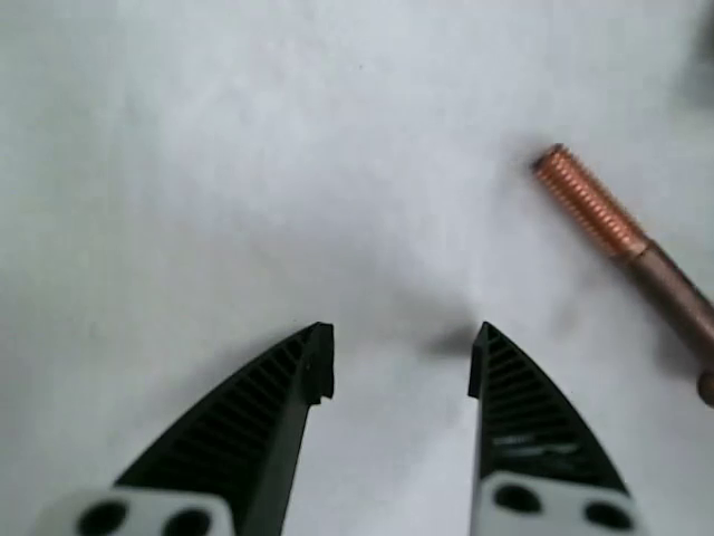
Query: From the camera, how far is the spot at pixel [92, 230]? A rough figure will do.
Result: 12 centimeters
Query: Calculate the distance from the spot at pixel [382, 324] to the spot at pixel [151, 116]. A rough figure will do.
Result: 7 centimeters
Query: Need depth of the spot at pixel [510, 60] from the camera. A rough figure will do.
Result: 12 centimeters
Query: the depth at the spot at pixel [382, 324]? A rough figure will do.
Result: 12 centimeters
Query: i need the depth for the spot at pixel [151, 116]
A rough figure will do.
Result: 12 centimeters
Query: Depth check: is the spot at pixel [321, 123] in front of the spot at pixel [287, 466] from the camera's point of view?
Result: nope
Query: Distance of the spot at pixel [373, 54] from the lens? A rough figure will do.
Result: 12 centimeters
